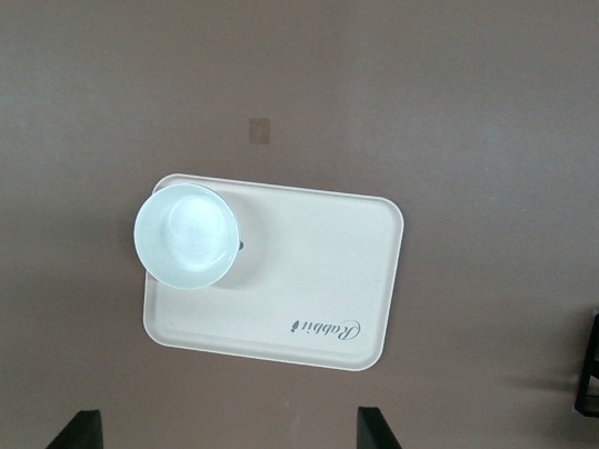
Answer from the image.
Operator: how far do my fingers have to go to hit the pale bluish-white cup, each way
I need it in centimeters.
Robot: Left by 7.8 cm, up by 4.6 cm and forward by 36.7 cm.
